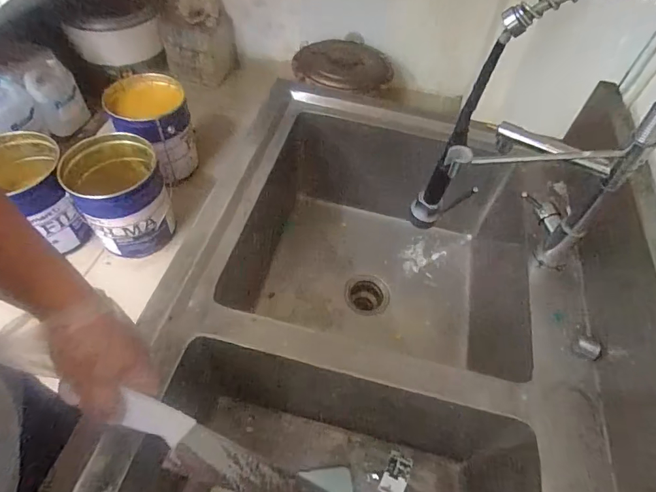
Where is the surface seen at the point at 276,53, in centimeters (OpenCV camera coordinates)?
(-30.6, -115.4, 241.2)

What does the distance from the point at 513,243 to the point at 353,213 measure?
41.8cm

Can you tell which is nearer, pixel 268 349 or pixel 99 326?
pixel 99 326

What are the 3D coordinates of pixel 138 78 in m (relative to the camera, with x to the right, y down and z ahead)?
(-0.793, -0.708, 1.708)

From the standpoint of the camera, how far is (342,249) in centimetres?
108.9

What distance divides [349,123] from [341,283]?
0.391m

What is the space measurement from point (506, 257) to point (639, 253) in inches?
16.51

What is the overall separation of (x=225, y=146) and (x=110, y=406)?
190.0 cm

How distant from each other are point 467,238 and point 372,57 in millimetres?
1263

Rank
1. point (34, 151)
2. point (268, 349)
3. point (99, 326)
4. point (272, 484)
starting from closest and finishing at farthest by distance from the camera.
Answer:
point (99, 326) < point (272, 484) < point (268, 349) < point (34, 151)

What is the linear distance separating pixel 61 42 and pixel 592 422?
2374 mm

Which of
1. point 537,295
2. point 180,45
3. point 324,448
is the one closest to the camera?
point 537,295

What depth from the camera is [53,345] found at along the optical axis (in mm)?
360

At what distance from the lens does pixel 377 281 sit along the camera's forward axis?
1.045m

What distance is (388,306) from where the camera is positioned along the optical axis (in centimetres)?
103.6

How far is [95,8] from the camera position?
1.935m

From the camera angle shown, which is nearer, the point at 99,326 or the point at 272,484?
the point at 99,326

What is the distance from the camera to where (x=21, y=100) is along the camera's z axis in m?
1.672

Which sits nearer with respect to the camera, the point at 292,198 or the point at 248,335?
the point at 248,335

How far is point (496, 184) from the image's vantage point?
97.4cm

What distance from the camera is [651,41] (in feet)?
2.240

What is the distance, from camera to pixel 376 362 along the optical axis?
2.024 ft

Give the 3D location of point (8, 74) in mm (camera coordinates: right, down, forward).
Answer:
(-1259, -678, 1609)
